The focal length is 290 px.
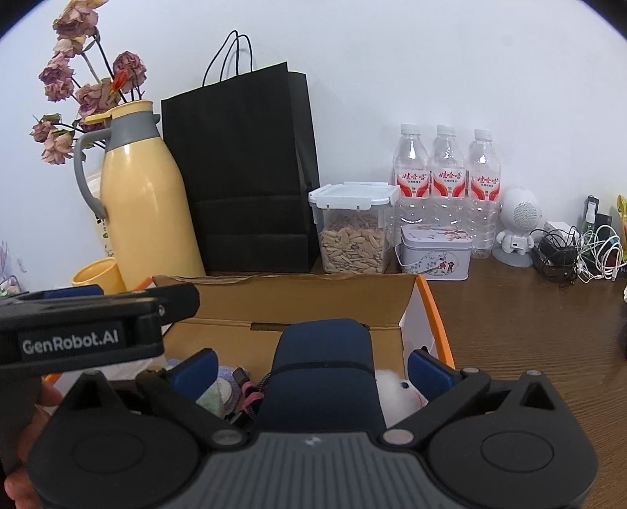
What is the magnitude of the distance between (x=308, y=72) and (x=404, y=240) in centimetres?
33.7

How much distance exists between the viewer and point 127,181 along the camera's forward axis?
12.41 inches

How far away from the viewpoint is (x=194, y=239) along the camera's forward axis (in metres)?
0.427

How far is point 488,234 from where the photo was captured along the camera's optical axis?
435 mm

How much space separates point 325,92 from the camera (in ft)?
1.402

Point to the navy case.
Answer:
(323, 364)

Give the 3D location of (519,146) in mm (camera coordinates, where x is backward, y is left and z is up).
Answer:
(-387, -370, 246)

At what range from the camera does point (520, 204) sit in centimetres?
38.5

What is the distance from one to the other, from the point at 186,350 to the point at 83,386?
27.0cm

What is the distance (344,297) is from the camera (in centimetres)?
30.7

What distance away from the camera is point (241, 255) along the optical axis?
48.6 cm

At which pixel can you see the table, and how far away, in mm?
[529,321], 296 mm

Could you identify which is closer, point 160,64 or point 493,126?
point 493,126

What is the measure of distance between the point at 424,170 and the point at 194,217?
0.397m

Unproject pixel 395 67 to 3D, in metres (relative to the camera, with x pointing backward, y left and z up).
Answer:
(-0.379, -0.135, 0.363)

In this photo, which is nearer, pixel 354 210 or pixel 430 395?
pixel 430 395

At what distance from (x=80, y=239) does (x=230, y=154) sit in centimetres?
72.2

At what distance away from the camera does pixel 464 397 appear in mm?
70

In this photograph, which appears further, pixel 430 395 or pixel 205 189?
pixel 205 189
